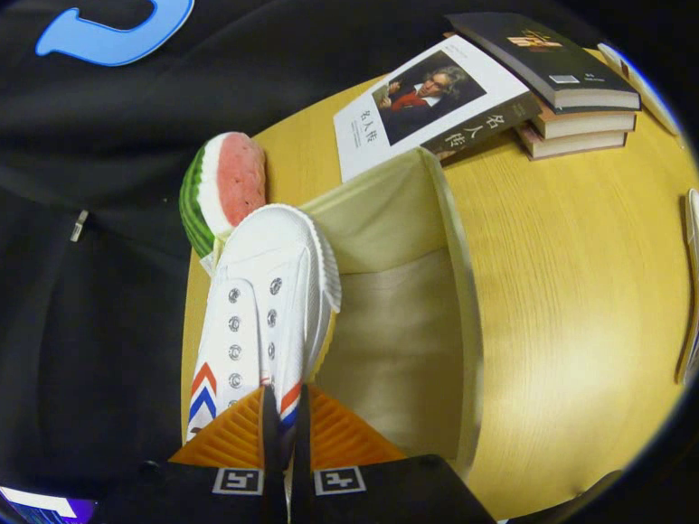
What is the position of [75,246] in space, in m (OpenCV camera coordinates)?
(-0.815, -0.069, 0.613)

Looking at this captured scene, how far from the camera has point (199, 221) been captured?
1.310 ft

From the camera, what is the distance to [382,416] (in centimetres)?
30.7

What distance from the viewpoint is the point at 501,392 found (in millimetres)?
258

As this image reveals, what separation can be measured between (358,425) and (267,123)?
0.71 meters

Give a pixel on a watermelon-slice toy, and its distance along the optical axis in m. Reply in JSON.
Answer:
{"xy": [222, 186], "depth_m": 0.403}

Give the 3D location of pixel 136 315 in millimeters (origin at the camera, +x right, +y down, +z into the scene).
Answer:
(-661, 194, 746)

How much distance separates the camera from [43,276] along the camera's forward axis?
50.3 centimetres

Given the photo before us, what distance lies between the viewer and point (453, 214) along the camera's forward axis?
0.16 metres

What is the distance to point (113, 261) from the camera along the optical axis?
71.8 centimetres

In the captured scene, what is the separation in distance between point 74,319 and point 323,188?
0.81m

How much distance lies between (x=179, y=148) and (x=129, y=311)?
1.940ft

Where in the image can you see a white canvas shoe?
[263, 299]

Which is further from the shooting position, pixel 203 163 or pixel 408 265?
pixel 203 163

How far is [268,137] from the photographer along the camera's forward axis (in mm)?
580

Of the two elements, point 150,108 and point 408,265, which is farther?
point 150,108

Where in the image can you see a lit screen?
(51, 506)

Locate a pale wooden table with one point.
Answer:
(571, 299)

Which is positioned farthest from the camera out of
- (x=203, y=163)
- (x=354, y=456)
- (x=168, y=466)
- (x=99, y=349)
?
(x=99, y=349)

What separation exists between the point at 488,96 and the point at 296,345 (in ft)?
1.01

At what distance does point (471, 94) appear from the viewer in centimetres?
24.6
